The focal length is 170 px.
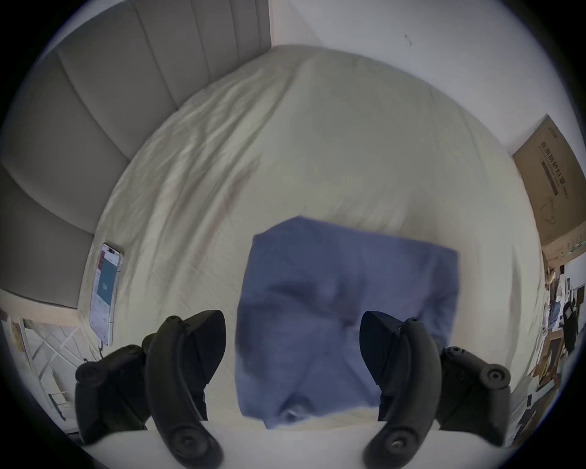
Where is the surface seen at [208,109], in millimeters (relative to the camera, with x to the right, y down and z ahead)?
(-195, -290, 300)

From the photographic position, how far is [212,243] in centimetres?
19.0

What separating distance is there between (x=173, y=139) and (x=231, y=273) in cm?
31.0

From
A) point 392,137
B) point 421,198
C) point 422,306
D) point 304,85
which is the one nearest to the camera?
point 422,306

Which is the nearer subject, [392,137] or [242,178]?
[242,178]

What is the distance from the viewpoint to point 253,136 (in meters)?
0.249

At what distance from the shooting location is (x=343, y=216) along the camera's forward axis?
0.650 ft

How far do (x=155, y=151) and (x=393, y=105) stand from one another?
0.551 meters

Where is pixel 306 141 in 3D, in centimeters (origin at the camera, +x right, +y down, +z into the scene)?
(2.0, -14.4, 24.1)

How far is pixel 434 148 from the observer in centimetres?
24.7

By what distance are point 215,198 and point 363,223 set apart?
0.620ft

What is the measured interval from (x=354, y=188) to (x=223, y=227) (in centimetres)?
17.2

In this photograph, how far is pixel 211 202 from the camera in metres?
0.208

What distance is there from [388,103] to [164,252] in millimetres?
539

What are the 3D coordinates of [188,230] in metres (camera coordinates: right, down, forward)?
(-0.134, -0.006, 0.195)

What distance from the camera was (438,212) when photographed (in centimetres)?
19.9

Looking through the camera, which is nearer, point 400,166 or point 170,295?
point 170,295

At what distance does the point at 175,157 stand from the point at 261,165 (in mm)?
174

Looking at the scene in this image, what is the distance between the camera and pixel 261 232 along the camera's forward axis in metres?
0.192

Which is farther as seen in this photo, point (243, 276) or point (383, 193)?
point (383, 193)

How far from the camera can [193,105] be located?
310 mm

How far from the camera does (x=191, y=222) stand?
0.199 m

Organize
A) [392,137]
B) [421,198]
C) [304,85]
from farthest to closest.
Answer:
[304,85], [392,137], [421,198]
